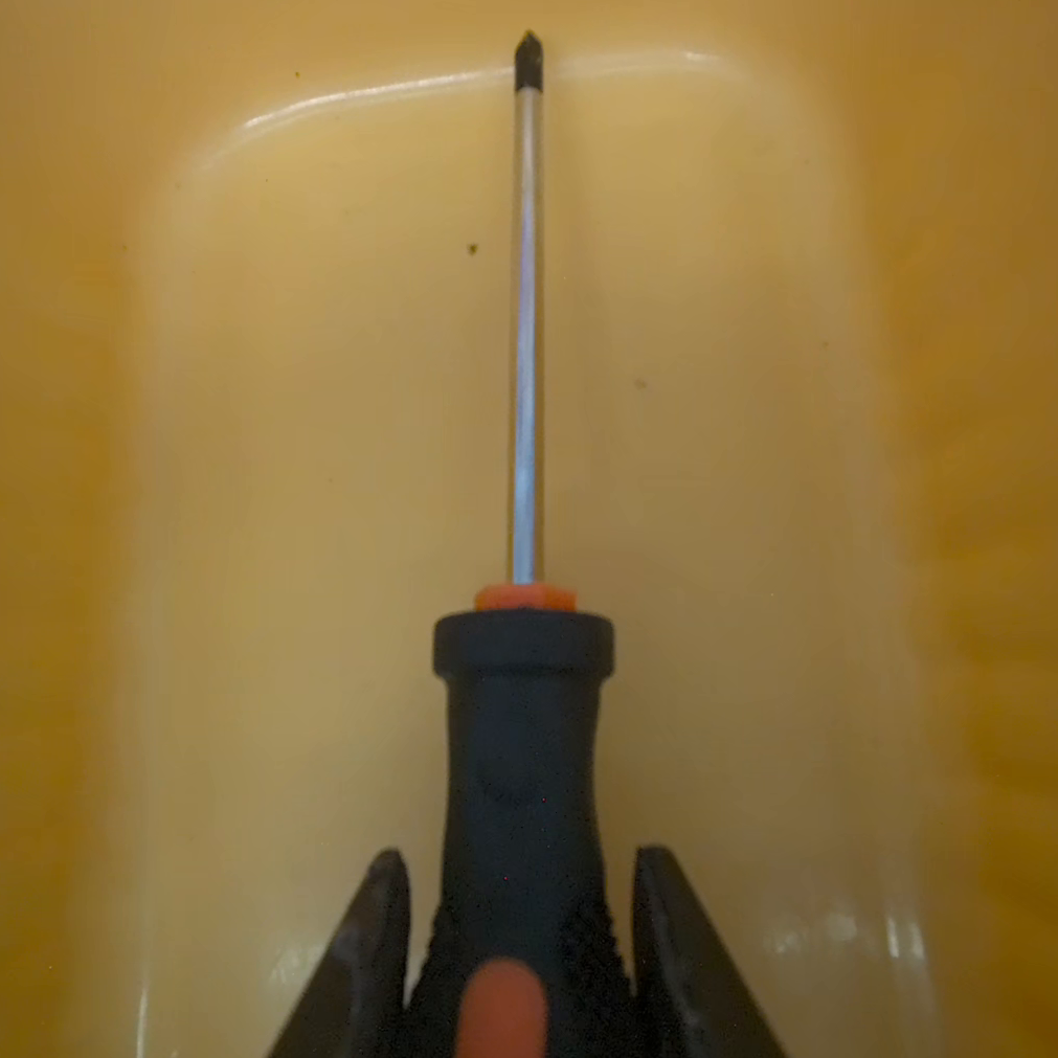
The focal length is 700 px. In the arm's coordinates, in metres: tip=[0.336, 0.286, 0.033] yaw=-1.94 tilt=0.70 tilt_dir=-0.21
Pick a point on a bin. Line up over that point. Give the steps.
Bin: pixel (1049, 732)
Spot straight below the gripper: (517, 883)
Error right in the image ≈ 0.069 m
Error up in the image ≈ 0.018 m
Image right, in the arm's axes = (cos(yaw), sin(yaw)) = (cos(-1.94), sin(-1.94)) = (-0.361, -0.933)
Image up, in the arm's axes = (-sin(yaw), cos(yaw)) = (0.933, -0.361)
Move = error right × image right + error up × image up = 0.069 × (-0.361, -0.933) + 0.018 × (0.933, -0.361) = (-0.008, -0.071) m
New position = tip + move = (0.336, 0.286) + (-0.008, -0.071) = (0.328, 0.215) m
Length of the move = √((-0.008)² + (-0.071)²) = 0.071 m
Lined up to begin with (within 0.02 m)? 0.071 ≥ 0.02, so no
